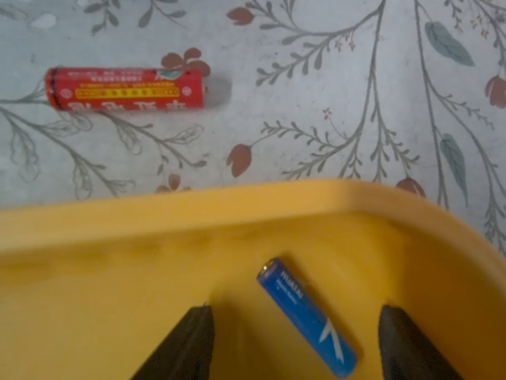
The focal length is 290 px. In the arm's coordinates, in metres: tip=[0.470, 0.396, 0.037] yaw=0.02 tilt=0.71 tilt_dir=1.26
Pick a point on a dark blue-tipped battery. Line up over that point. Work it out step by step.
Dark blue-tipped battery: pixel (276, 279)
Going straight down, the gripper lands at: (293, 322)
Offset right in the image ≈ -0.006 m
Offset up in the image ≈ 0.013 m
Image right, in the arm's axes = (cos(yaw), sin(yaw)) = (cos(0.02), sin(0.02)) = (1.000, 0.020)
Image up, in the arm's axes = (-sin(yaw), cos(yaw)) = (-0.020, 1.000)
Move = offset right × image right + offset up × image up = -0.006 × (1.000, 0.020) + 0.013 × (-0.020, 1.000) = (-0.006, 0.013) m
New position = tip + move = (0.470, 0.396) + (-0.006, 0.013) = (0.464, 0.409) m
Length of the move = √((-0.006)² + 0.013²) = 0.014 m
Lined up before moving (within 0.02 m)? 0.014 < 0.02, so yes
